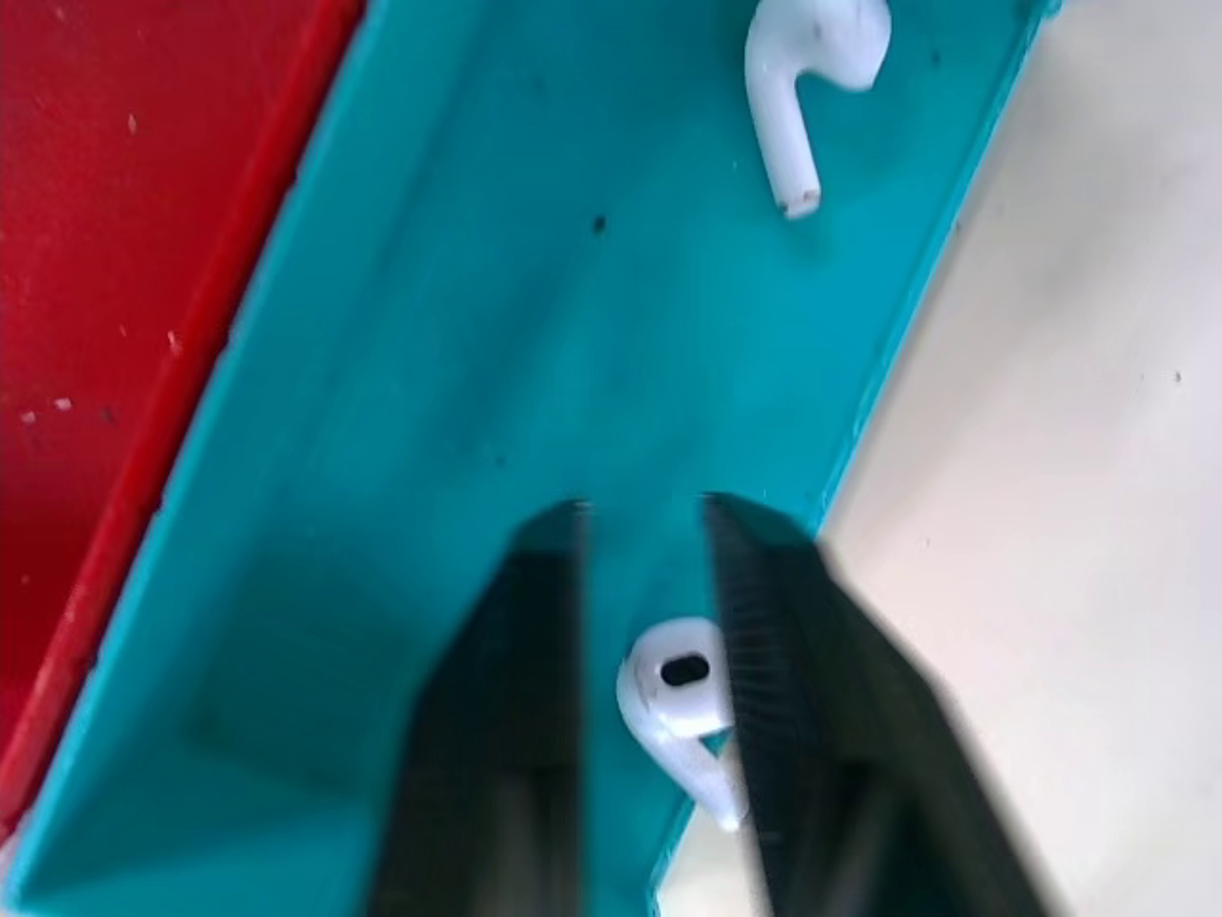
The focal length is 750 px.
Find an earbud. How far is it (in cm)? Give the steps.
Location: (673, 686)
Edge pixels: (663, 623), (687, 793)
Span in the image = √((687 − 663)² + (793 − 623)²) = 172 px
Physical span ≈ 2.6 cm
Distance = focal length × physical span / span in the image = 750 × 2.6 / 172 = 11.3 cm
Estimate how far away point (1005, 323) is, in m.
0.14
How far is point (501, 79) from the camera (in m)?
0.11
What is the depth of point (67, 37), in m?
0.10
